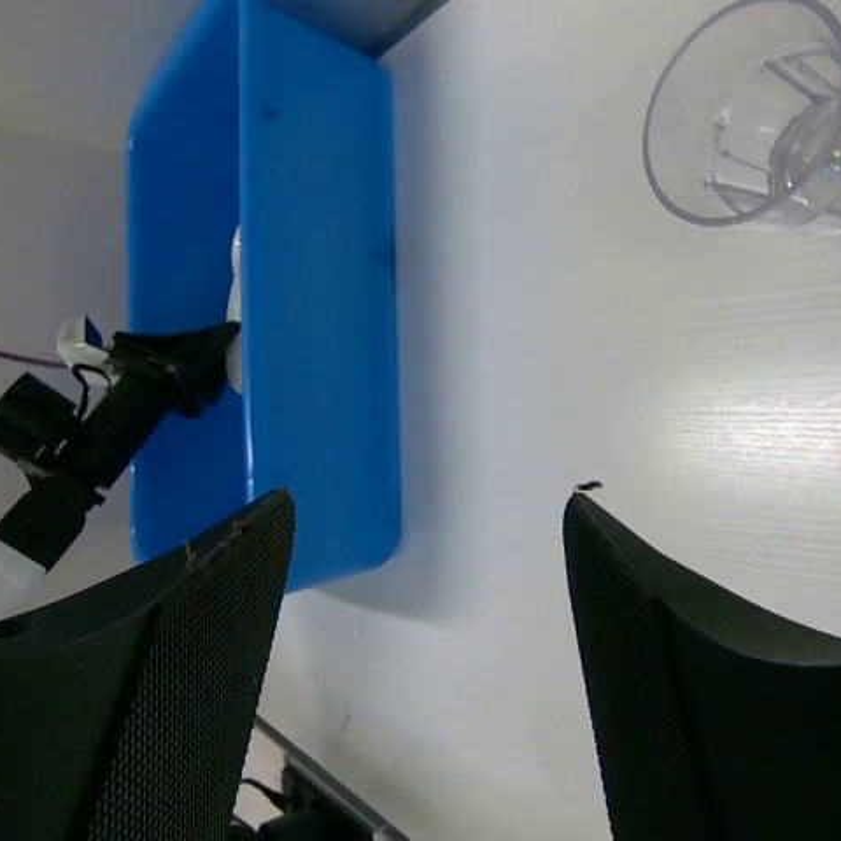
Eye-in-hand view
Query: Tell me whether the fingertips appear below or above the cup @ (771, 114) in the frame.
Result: Below.
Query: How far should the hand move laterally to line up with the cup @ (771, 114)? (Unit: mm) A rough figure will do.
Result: Right by 151 mm.
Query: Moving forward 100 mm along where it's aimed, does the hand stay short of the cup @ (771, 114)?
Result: Yes.
